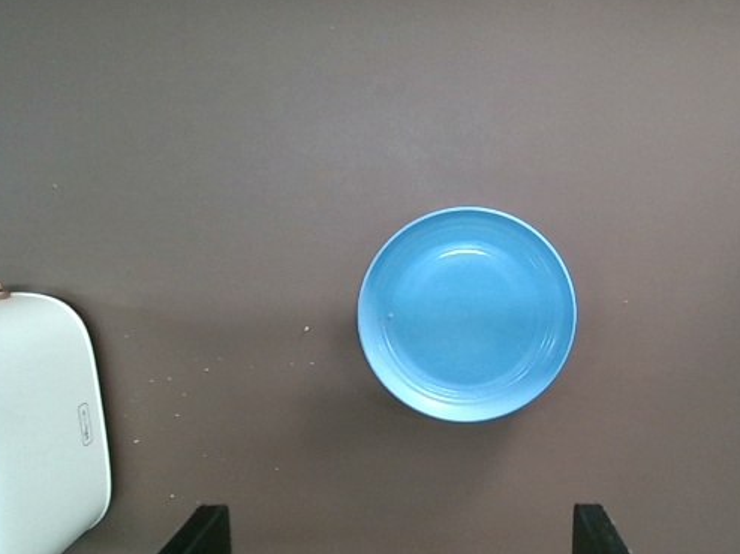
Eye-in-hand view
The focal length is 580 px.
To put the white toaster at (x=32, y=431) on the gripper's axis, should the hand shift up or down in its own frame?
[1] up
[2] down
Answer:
2
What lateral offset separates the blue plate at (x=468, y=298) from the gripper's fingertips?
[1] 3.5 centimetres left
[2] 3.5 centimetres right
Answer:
2
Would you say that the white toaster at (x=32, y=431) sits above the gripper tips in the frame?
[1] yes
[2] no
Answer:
1
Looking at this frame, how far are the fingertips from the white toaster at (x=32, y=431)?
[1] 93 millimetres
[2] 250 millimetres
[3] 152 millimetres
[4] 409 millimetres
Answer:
4
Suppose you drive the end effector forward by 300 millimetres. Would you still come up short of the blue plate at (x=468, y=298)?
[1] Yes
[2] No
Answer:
1
